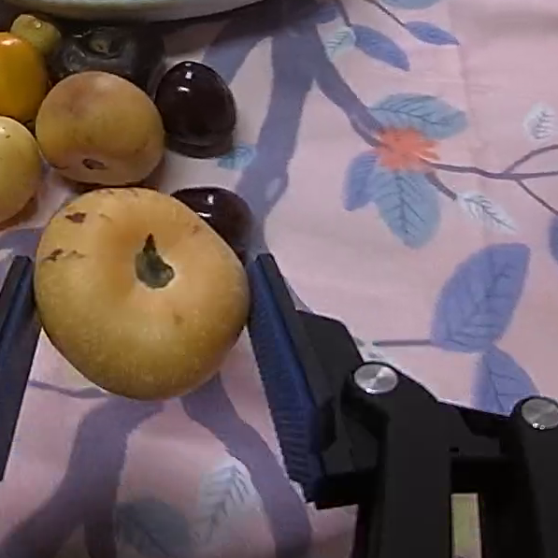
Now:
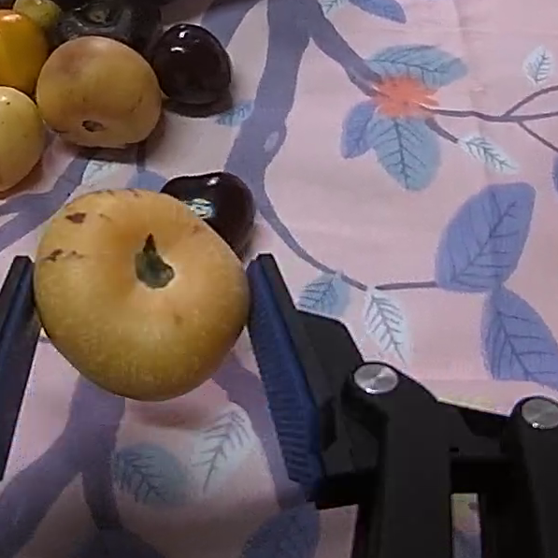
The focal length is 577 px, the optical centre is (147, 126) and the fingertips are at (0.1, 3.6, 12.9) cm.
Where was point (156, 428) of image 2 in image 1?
[157, 482]
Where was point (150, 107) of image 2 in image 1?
[153, 149]
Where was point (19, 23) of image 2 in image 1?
[18, 48]
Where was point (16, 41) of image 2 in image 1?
[15, 68]
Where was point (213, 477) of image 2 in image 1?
[214, 531]
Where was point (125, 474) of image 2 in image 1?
[127, 529]
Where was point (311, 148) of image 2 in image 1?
[313, 198]
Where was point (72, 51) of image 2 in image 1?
[77, 88]
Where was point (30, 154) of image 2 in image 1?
[26, 188]
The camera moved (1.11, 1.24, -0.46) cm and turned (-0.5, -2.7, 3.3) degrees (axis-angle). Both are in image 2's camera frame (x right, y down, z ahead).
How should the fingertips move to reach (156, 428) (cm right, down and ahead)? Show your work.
Same point in image 1: (157, 482)
Lens distortion: significant, but it mostly cancels in the depth
Without the rotation = (157, 482) rotated by (0.5, 2.7, -3.3) degrees = (204, 474)
Parallax in x = 204 - 156 = 48 px
Pixels from centre = 204 - 147 = 57 px
Depth = (focal length × move right - pixels from centre × move ahead) / parallax = (577 × 1.11 - 57 × (-0.46)) / 48 = (640.47 - (-26.22)) / 48 = 666.69 / 48 = 13.9 cm
Right of the camera ≈ 0.2 cm
Down from the camera ≈ 8.1 cm
Offset = (right, down, depth) - fingertips = (0.2, 8.1, 13.9) - (0.1, 3.6, 12.9) = (0.1, 4.5, 1.0) cm
Would the fingertips close on that exact spot? no
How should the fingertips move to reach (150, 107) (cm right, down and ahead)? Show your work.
Same point in image 1: (153, 149)
Lens distortion: small
Without the rotation = (153, 149) rotated by (0.5, 2.7, -3.3) degrees = (181, 143)
Parallax in y = 143 - 107 = 36 px
Pixels from centre = 143 - 126 = 17 px
Depth = (focal length × move down - pixels from centre × move ahead) / parallax = (577 × 1.24 - 17 × (-0.46)) / 36 = (715.48 - (-7.82)) / 36 = 723.3 / 36 = 20.1 cm
Right of the camera = (x - centre x) × depth / focal length = (150 - 147) × 20.1 / 577 = 0.1 cm
Down from the camera = (y - centre y) × depth / focal length = (107 - 126) × 20.1 / 577 = -0.7 cm
Offset = (right, down, depth) - fingertips = (0.1, -0.7, 20.1) - (0.1, 3.6, 12.9) = (0.0, -4.3, 7.2) cm
Would the fingertips close on that exact spot? no
